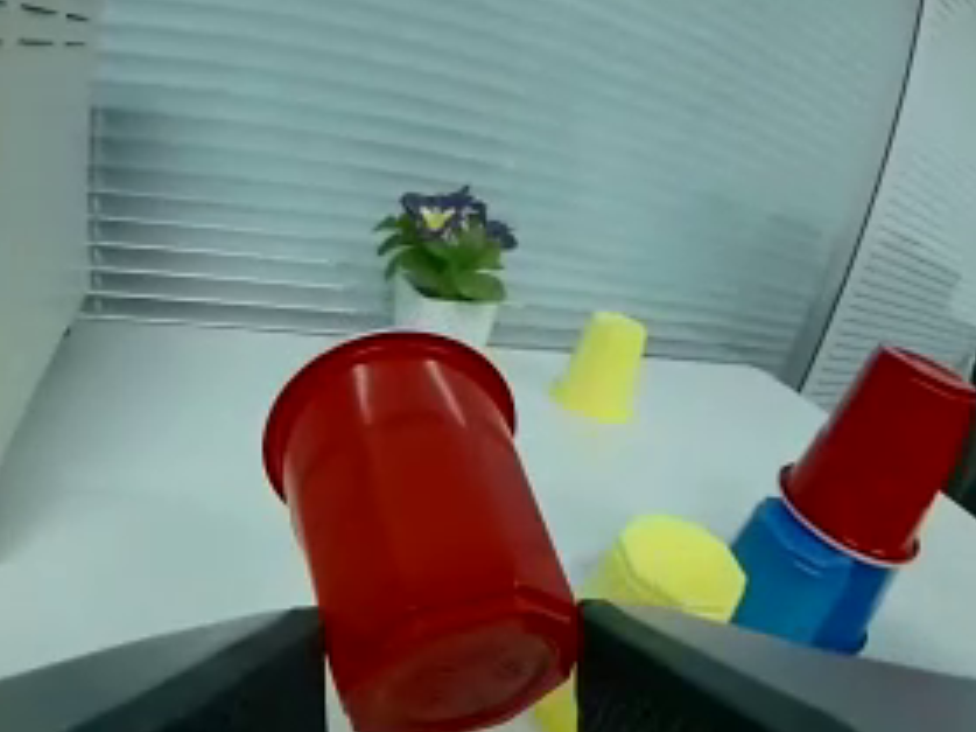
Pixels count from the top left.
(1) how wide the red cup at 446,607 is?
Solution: 4.7 cm
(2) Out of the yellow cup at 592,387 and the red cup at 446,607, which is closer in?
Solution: the red cup
